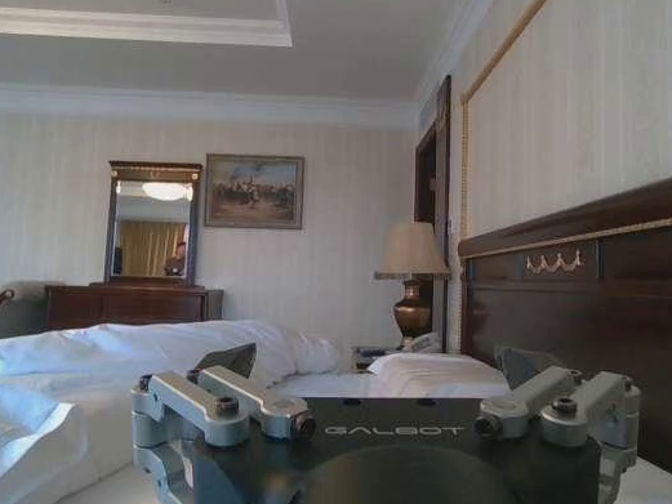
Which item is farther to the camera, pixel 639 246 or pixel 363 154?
pixel 363 154

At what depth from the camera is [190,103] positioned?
3970 millimetres

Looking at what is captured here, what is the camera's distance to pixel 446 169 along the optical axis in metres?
2.856

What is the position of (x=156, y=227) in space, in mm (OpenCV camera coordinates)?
(-1371, -190, 3900)

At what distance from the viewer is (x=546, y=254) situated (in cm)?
141.2

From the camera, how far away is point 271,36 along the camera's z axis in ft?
10.046

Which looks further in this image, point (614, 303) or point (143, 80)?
point (143, 80)

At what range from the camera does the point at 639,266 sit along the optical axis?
38.83 inches

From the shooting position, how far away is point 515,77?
6.031ft

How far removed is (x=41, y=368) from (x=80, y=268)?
312.6 cm

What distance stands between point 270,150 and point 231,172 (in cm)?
34.6

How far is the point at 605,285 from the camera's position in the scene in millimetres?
1101

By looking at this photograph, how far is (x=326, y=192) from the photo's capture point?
12.945 feet

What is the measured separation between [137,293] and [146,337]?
2332 mm

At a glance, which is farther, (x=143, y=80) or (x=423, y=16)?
(x=143, y=80)

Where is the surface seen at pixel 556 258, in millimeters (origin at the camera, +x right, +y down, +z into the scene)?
(596, 17, 1345)

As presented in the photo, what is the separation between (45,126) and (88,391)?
3.598 metres
